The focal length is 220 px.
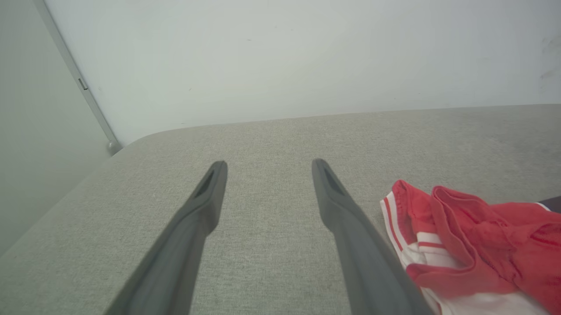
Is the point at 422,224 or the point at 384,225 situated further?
the point at 384,225

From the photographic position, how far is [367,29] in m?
0.552

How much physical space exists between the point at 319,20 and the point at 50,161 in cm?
83.6

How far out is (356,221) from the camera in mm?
69

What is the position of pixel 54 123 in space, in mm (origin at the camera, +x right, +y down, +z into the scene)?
(-651, -77, 587)

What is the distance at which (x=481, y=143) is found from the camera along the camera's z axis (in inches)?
12.49

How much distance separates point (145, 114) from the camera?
2.413 ft

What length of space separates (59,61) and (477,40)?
117.9 centimetres

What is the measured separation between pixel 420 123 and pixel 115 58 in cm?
83.4

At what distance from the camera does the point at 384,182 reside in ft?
0.890

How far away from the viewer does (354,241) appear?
64 mm

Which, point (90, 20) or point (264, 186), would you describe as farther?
point (90, 20)

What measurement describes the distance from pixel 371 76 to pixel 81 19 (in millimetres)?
843

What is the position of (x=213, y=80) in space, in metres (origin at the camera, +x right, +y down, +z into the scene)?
(-0.204, -0.213, 0.654)

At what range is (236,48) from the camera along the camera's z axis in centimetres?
60.1

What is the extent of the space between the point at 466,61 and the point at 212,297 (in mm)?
793

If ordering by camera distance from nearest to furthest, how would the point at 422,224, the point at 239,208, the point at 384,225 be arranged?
1. the point at 422,224
2. the point at 384,225
3. the point at 239,208

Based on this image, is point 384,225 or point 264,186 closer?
point 384,225

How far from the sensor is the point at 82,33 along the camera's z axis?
59.9cm

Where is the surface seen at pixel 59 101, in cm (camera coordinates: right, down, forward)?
(-65.1, -14.2, 60.1)

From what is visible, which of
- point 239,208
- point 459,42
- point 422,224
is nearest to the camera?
point 422,224

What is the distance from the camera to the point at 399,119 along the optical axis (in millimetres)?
425

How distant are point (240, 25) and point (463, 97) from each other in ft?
2.246
